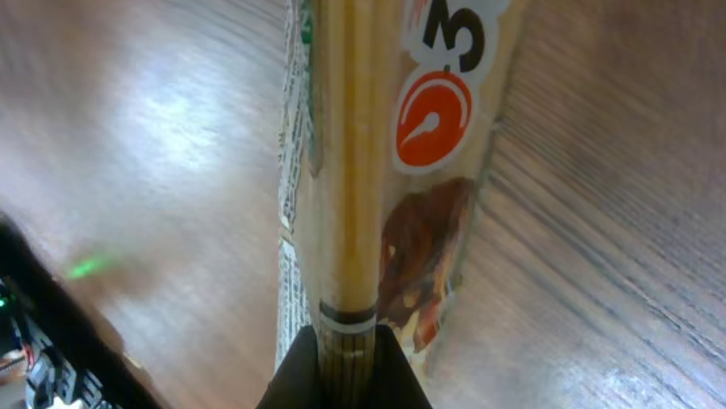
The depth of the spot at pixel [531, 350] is 0.181 metres.
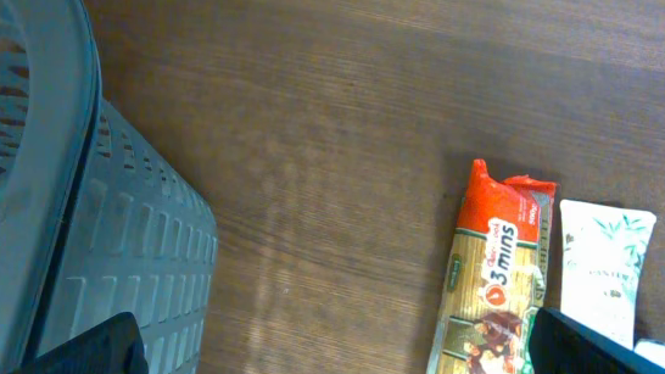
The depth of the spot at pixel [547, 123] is 0.396 metres.
